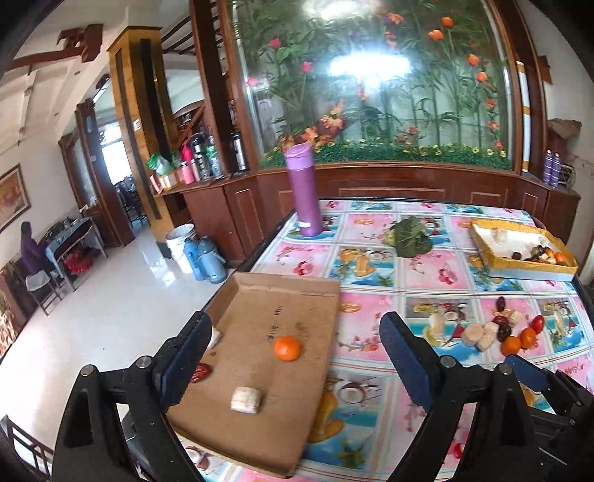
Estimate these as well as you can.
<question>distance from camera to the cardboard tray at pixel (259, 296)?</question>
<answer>That's 41.0 cm.</answer>
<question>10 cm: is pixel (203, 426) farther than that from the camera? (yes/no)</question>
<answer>yes</answer>
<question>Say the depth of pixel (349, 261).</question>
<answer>Its depth is about 46.1 cm.</answer>
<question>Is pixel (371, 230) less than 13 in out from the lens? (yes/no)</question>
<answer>no</answer>
